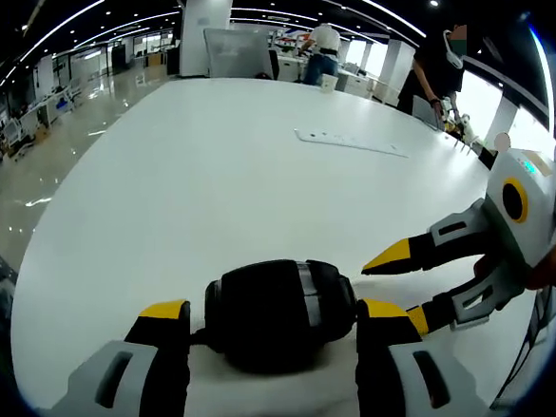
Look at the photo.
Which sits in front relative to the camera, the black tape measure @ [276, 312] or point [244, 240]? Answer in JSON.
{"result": "black tape measure @ [276, 312]"}
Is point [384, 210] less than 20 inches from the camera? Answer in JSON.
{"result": true}
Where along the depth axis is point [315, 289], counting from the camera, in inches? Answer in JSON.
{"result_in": 3.2}
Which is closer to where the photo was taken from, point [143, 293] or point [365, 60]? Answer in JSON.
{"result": "point [143, 293]"}
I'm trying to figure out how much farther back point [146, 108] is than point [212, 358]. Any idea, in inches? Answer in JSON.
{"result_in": 12.8}
